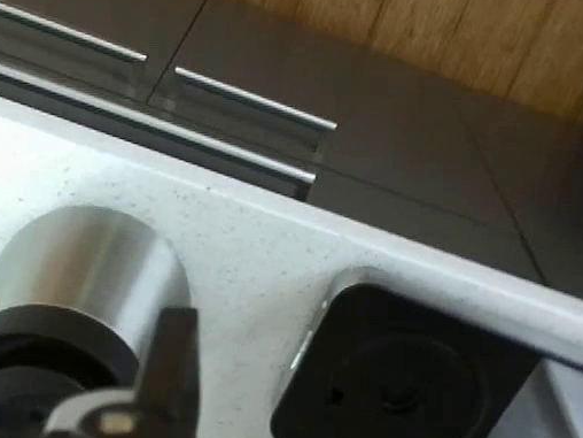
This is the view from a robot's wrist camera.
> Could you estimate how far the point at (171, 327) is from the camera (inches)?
5.7 in
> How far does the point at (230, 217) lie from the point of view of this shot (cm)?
65.2 cm
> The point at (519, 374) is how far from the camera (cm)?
67.4 cm
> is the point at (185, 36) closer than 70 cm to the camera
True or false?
False
